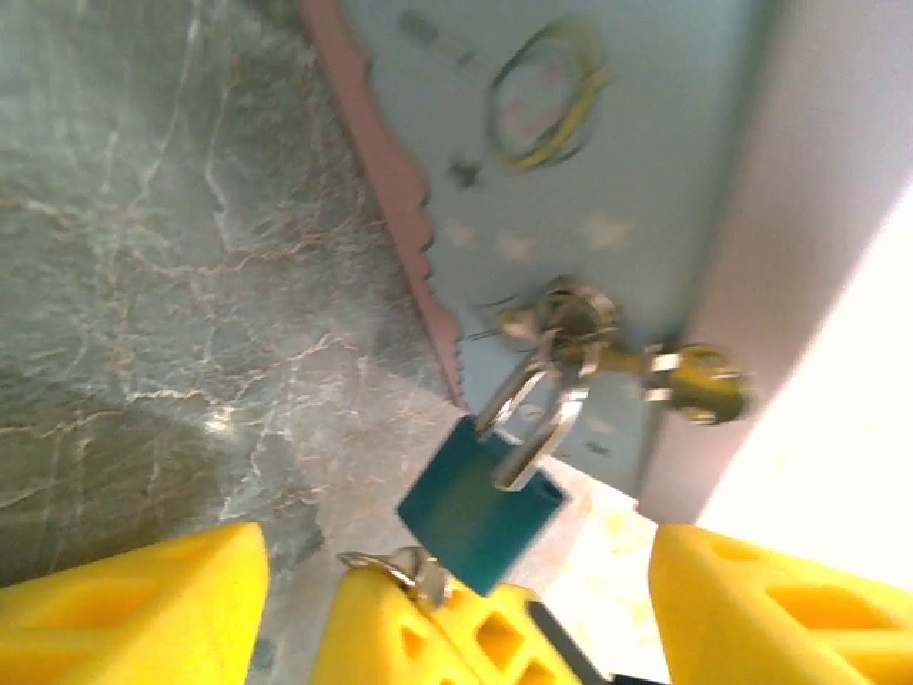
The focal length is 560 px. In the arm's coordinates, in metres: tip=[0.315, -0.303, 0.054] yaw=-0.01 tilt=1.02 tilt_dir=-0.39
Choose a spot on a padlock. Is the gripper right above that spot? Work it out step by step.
Padlock: pixel (478, 505)
Where the gripper would land: (284, 443)
Error right in the picture: about 0.011 m
Error up in the picture: about -0.004 m
Picture right, in the arm's axes = (cos(yaw), sin(yaw)) = (cos(-0.01), sin(-0.01)) = (1.000, -0.010)
Picture up, in the arm's axes = (-sin(yaw), cos(yaw)) = (0.010, 1.000)
Move = error right * picture right + error up * picture up = 0.011 * (1.000, -0.010) + (-0.004) * (0.010, 1.000) = (0.011, -0.004) m
Goal = tip + move = (0.315, -0.303) + (0.011, -0.004) = (0.326, -0.307) m
Length of the move = sqrt(0.011^2 + (-0.004)^2) = 0.012 m
Lined up (within 0.02 m)? 0.012 < 0.02, so yes
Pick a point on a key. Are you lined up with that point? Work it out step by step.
Key: pixel (407, 572)
Where the gripper would land: (284, 443)
Error right in the picture: about -0.002 m
Error up in the picture: about -0.022 m
Picture right, in the arm's axes = (cos(yaw), sin(yaw)) = (cos(-0.01), sin(-0.01)) = (1.000, -0.010)
Picture up, in the arm's axes = (-sin(yaw), cos(yaw)) = (0.010, 1.000)
Move = error right * picture right + error up * picture up = -0.002 * (1.000, -0.010) + (-0.022) * (0.010, 1.000) = (-0.002, -0.022) m
Goal = tip + move = (0.315, -0.303) + (-0.002, -0.022) = (0.313, -0.325) m
Length of the move = sqrt((-0.002)^2 + (-0.022)^2) = 0.022 m
Lined up (within 0.02 m)? 0.022 >= 0.02, so no
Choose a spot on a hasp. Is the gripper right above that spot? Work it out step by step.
Hasp: pixel (571, 321)
Where the gripper would land: (284, 443)
Error right in the picture: about 0.031 m
Error up in the picture: about 0.028 m
Picture right, in the arm's axes = (cos(yaw), sin(yaw)) = (cos(-0.01), sin(-0.01)) = (1.000, -0.010)
Picture up, in the arm's axes = (-sin(yaw), cos(yaw)) = (0.010, 1.000)
Move = error right * picture right + error up * picture up = 0.031 * (1.000, -0.010) + 0.028 * (0.010, 1.000) = (0.031, 0.028) m
Goal = tip + move = (0.315, -0.303) + (0.031, 0.028) = (0.346, -0.275) m
Length of the move = sqrt(0.031^2 + 0.028^2) = 0.042 m
Lined up (within 0.02 m)? 0.042 >= 0.02, so no
